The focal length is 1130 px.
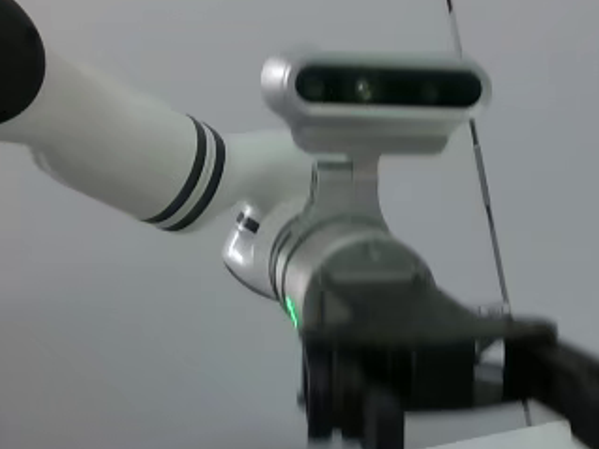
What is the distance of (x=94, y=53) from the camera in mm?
851

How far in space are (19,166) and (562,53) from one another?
1.342 ft

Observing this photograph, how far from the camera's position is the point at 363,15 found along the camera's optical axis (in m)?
0.835

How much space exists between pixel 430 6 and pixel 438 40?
0.025 metres

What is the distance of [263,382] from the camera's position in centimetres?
86.9

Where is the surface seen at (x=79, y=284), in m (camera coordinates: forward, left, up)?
(0.872, 0.164, -0.046)

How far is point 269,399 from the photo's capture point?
870 mm

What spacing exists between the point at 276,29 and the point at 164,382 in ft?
0.915

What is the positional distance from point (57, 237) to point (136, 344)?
0.099 metres

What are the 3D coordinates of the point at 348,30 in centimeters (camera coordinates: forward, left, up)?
(83.7, -3.6, 14.1)

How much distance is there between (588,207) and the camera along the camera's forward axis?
83.8 centimetres

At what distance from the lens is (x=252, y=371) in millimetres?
869

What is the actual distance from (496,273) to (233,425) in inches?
9.15

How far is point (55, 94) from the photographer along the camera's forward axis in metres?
0.496

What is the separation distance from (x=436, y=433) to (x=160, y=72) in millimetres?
339

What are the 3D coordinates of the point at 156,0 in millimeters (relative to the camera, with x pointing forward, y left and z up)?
(844, 102, 161)

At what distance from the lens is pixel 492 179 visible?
842mm

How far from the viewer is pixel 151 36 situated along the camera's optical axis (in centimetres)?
84.7
